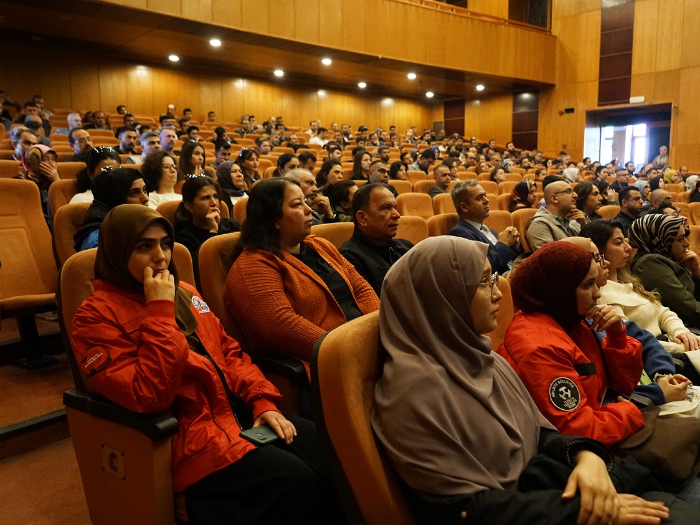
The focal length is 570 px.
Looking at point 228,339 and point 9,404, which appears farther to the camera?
point 9,404

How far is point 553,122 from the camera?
13047mm

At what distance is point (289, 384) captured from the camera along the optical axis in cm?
161

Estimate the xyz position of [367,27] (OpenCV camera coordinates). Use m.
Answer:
(0.30, -4.00, 9.65)

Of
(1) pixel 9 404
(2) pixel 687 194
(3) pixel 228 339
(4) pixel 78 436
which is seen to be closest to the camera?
(4) pixel 78 436

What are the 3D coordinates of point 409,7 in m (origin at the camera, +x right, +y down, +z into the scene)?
(1.07, -4.58, 10.13)

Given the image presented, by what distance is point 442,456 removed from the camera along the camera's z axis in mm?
1012

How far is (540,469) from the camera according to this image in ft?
3.55

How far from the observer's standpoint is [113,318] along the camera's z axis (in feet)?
4.26

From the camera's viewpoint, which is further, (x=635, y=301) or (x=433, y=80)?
(x=433, y=80)

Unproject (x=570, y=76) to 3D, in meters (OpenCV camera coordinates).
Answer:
(5.00, -4.22, 12.66)

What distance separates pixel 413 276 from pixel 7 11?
8.97m

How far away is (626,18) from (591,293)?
41.5 ft

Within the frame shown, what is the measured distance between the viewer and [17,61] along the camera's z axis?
967cm

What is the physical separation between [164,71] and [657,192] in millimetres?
9794

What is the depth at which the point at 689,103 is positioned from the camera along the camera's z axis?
36.5 feet

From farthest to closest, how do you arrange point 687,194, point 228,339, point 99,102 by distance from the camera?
point 99,102
point 687,194
point 228,339

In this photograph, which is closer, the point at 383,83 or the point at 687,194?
the point at 687,194

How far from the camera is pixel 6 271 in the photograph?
2614mm

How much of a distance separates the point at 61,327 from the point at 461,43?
10.9m

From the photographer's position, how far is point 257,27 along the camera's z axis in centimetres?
849

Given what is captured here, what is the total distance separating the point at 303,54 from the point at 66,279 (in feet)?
30.7

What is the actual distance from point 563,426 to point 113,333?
102 centimetres
